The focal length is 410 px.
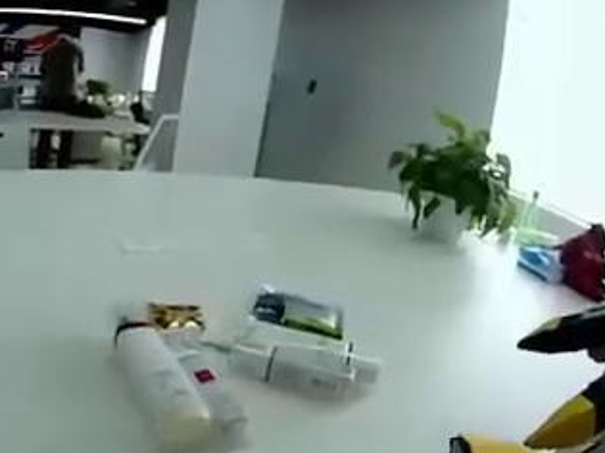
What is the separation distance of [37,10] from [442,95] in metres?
5.483

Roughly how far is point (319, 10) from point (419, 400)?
155.53 inches

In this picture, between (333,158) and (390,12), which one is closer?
(390,12)

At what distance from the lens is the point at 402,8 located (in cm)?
289.2

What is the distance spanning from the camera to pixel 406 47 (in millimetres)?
2900

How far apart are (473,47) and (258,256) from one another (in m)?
2.567

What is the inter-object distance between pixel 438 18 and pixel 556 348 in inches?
117.91

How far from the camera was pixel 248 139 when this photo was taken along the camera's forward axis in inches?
127.11

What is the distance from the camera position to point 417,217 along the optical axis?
1.130 metres

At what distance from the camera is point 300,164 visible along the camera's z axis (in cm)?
385.0

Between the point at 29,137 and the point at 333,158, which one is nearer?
the point at 29,137

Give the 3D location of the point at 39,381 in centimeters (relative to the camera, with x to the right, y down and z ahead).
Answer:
(-22.3, 13.3, 27.8)

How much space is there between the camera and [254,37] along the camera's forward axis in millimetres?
2935

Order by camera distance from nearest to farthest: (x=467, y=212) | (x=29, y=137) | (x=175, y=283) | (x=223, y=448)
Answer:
(x=223, y=448)
(x=175, y=283)
(x=467, y=212)
(x=29, y=137)

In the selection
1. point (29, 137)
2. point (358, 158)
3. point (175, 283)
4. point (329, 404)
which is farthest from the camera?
point (358, 158)

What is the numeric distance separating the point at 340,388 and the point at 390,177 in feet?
9.242

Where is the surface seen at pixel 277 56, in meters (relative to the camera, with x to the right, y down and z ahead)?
(-0.202, -1.822, 4.099)

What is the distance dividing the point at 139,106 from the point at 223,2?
1.502 metres

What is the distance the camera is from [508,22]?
2.250 m

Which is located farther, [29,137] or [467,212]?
[29,137]

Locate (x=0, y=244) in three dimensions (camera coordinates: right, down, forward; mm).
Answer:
(-454, 20, 494)

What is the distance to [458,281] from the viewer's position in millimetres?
831

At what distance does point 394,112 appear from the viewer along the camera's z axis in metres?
3.019
